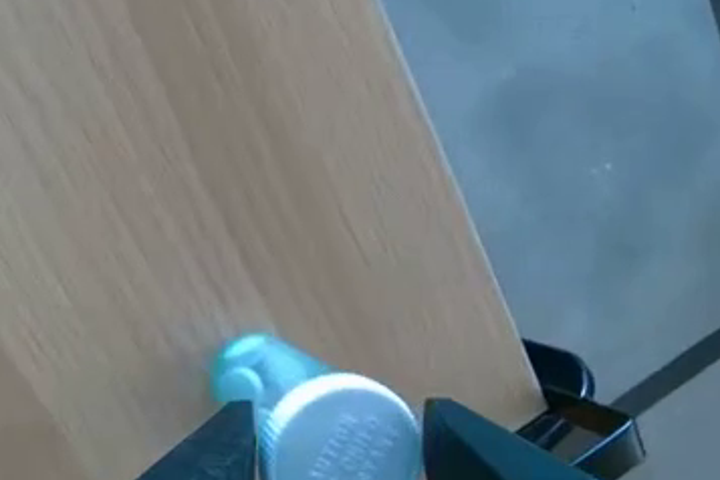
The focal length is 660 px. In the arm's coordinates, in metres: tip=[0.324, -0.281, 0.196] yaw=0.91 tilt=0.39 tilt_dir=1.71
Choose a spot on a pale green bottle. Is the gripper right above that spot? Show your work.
Pale green bottle: at (325, 458)
Going straight down, the gripper lands at: (352, 426)
Gap right in the image ≈ -0.007 m
Gap up in the image ≈ -0.003 m
Image right, in the arm's axes = (cos(yaw), sin(yaw)) = (cos(0.91), sin(0.91)) = (0.614, 0.790)
Image up, in the arm's axes = (-sin(yaw), cos(yaw)) = (-0.790, 0.614)
Move = gap right × image right + gap up × image up = -0.007 × (0.614, 0.790) + (-0.003) × (-0.790, 0.614) = (-0.002, -0.007) m
New position = tip + move = (0.324, -0.281) + (-0.002, -0.007) = (0.322, -0.288) m
Length of the move = √((-0.002)² + (-0.007)²) = 0.007 m
Lined up (within 0.02 m)? 0.007 < 0.02, so yes
